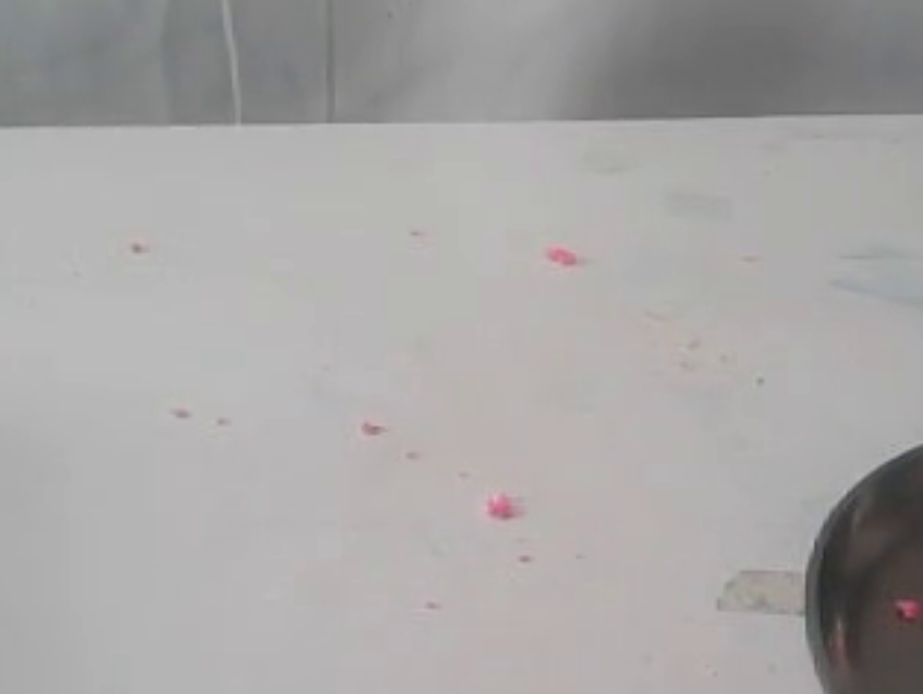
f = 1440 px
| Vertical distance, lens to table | 25.0 centimeters |
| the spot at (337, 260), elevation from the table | 0.0 centimeters |
